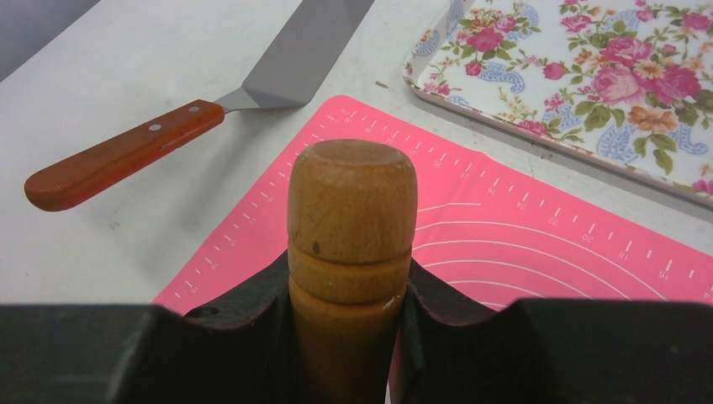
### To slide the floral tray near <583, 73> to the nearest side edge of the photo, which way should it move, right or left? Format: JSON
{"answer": "right"}

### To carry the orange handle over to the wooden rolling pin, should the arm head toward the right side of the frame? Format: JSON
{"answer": "yes"}

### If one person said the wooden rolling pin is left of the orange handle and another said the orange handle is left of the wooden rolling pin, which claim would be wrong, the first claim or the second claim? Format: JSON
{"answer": "the first claim"}

